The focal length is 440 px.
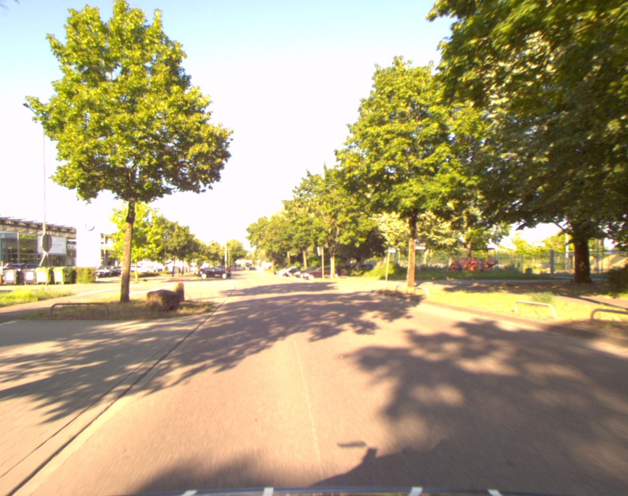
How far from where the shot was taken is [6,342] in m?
8.43

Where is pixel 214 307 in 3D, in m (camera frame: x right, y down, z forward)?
(-3.90, 2.30, 16.37)

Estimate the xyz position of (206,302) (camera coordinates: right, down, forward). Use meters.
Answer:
(-4.93, 2.45, 19.06)

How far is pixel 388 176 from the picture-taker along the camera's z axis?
25454 millimetres

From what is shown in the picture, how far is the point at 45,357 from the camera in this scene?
7338mm

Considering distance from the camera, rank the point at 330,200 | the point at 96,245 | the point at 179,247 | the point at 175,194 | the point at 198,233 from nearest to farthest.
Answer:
the point at 175,194
the point at 96,245
the point at 330,200
the point at 179,247
the point at 198,233

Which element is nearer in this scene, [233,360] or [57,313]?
[233,360]

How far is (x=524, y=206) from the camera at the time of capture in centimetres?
2243

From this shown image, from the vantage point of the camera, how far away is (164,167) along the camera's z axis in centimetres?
1583

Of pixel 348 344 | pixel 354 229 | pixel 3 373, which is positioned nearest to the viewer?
pixel 3 373

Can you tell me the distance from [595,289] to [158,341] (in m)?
20.5

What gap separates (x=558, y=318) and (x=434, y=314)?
376 cm

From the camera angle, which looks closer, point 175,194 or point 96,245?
point 175,194

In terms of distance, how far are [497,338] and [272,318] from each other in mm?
6098

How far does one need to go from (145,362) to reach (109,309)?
309 inches

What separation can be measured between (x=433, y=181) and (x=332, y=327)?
13.7 m

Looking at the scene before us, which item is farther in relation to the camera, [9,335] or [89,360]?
[9,335]

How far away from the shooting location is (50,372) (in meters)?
6.31

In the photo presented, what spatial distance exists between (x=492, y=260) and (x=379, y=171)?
22444 mm

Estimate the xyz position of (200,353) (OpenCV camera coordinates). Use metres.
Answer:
(-2.22, 2.02, 8.10)

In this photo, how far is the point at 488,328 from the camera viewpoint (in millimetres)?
11701

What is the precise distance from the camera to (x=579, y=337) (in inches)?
366

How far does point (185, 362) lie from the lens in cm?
738
